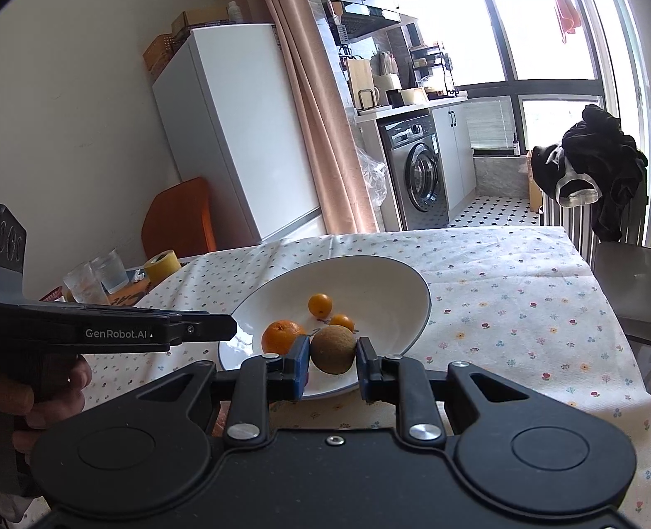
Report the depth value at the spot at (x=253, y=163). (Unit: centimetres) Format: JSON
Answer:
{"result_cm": 106.1}
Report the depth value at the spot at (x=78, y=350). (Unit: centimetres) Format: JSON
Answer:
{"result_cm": 10.0}
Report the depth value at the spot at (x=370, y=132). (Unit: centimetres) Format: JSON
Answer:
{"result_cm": 150.2}
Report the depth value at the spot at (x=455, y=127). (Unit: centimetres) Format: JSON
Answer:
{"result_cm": 209.3}
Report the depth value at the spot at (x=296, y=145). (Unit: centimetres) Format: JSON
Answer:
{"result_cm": 118.3}
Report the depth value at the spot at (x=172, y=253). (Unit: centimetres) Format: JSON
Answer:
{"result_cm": 61.3}
